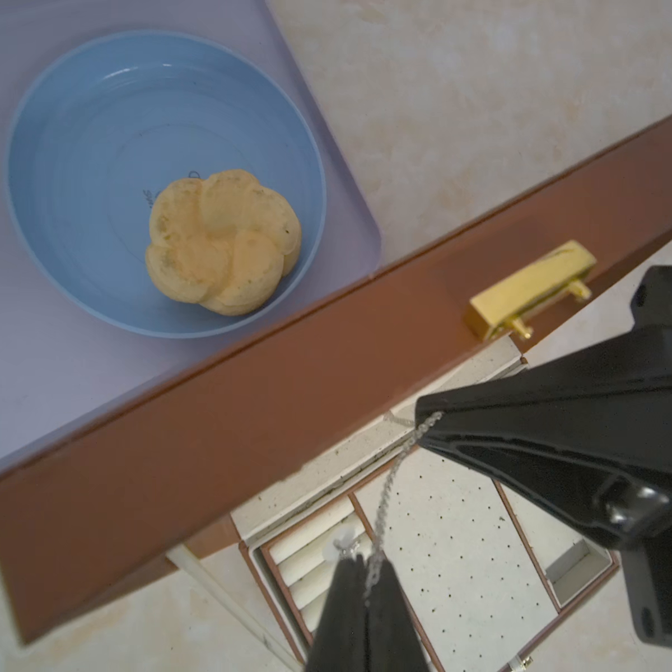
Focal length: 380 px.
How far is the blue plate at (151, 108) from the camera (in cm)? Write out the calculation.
Actual size ≈ 19.3 cm
Edges: (149, 334), (182, 34)
Size in pixels = √((182 - 149)² + (334 - 34)²) = 302 px
Distance = focal length · actual size / size in pixels = 380 · 19.3 / 302 = 24.3 cm
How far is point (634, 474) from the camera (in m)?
0.10
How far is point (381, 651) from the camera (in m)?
0.06
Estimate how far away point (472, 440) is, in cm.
11.9
